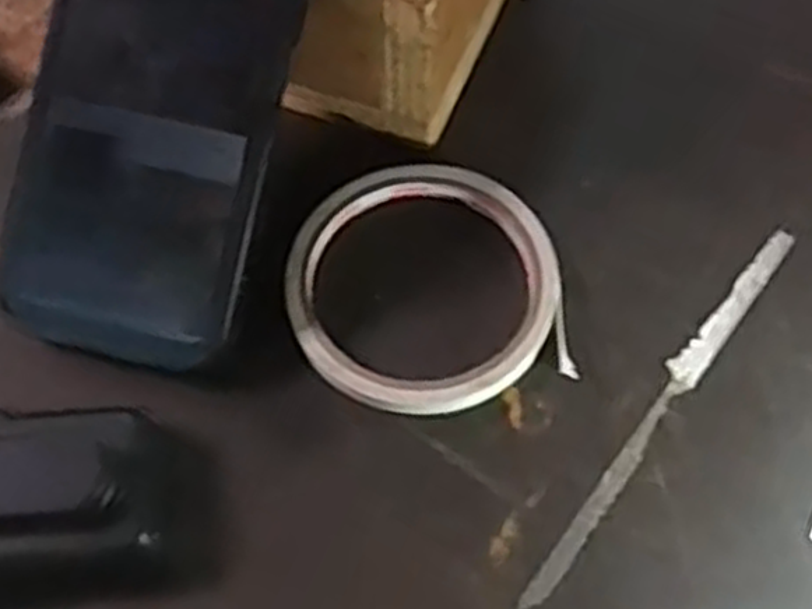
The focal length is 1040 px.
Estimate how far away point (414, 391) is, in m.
0.35
